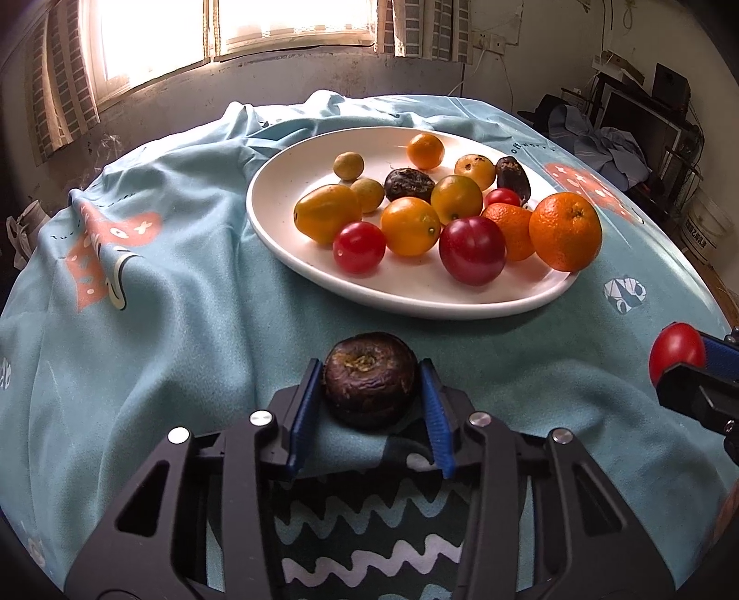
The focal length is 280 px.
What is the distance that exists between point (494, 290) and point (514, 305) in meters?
0.045

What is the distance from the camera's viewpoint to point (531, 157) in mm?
307

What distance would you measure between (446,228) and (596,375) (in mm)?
125

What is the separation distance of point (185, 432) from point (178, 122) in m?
1.071

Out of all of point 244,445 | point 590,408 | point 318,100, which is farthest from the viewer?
point 318,100

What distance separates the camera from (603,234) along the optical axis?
0.673ft

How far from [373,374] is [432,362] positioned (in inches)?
1.12

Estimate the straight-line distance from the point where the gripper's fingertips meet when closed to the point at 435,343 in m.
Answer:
0.035

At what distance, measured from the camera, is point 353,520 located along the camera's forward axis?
0.089 meters

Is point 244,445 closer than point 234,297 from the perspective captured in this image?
Yes

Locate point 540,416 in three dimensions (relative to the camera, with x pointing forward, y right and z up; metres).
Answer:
(0.112, 0.084, -0.061)

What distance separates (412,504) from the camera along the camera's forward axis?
0.094m

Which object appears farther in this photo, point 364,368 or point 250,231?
point 250,231

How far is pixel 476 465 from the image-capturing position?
0.207 feet

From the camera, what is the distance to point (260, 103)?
0.758 metres

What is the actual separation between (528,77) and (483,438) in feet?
4.767

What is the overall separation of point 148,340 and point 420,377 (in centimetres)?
14.1

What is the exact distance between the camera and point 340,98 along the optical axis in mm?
461

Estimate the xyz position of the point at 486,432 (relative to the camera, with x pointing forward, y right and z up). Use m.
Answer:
(0.069, 0.034, -0.040)

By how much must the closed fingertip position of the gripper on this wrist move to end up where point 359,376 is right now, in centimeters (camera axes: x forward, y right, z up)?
(-2.1, -0.4, 0.2)

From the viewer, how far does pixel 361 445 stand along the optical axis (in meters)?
0.102

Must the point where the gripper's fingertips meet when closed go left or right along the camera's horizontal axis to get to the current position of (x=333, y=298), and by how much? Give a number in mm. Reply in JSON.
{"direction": "left", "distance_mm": 20}

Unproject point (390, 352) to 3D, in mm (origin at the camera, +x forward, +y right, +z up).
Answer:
(116, 9, -25)

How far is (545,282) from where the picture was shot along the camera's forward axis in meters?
0.150

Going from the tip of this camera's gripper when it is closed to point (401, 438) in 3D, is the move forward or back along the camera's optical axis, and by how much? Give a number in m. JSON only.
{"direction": "back", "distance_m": 0.023}

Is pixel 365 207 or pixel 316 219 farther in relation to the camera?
pixel 365 207

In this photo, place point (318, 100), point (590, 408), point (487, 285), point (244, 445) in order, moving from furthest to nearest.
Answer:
point (318, 100)
point (487, 285)
point (590, 408)
point (244, 445)
